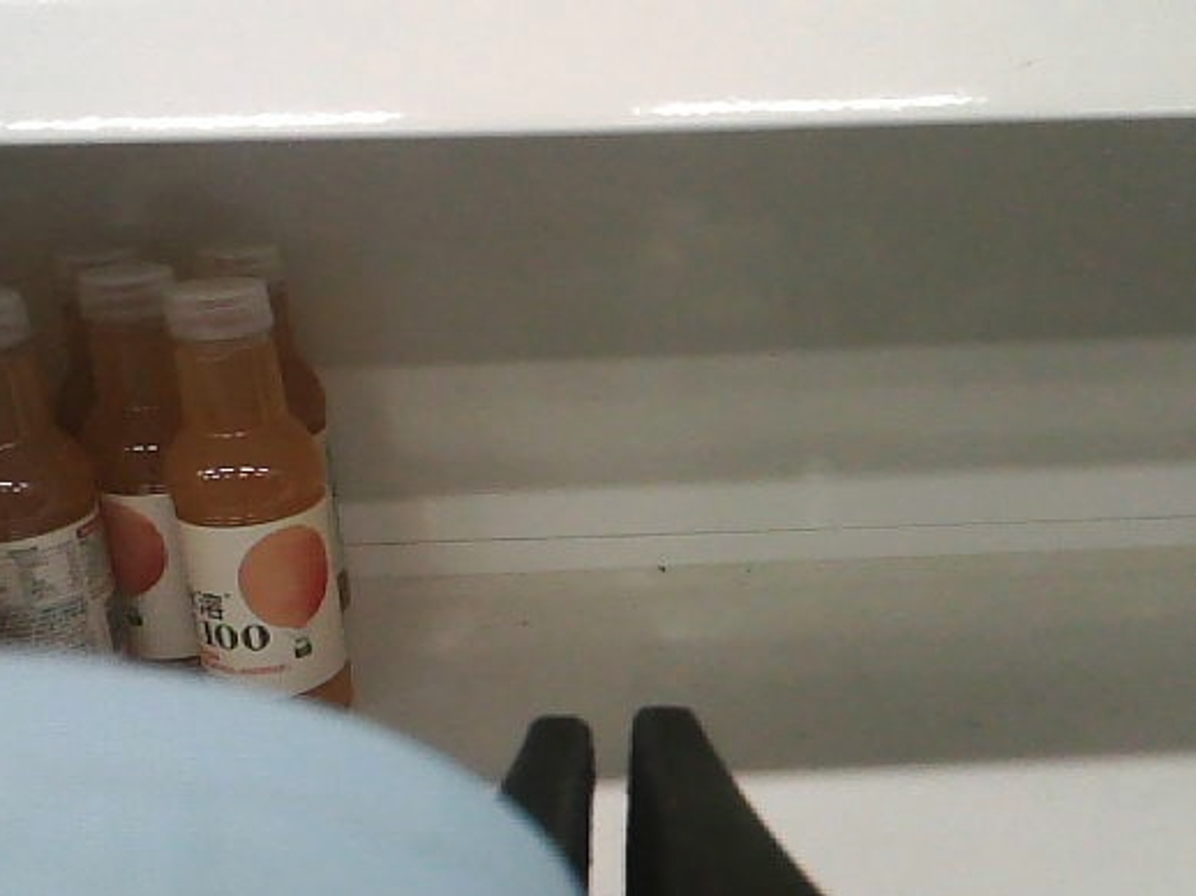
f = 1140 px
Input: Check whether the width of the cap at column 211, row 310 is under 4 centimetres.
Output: Yes.
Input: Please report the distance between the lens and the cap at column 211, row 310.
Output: 44 centimetres.
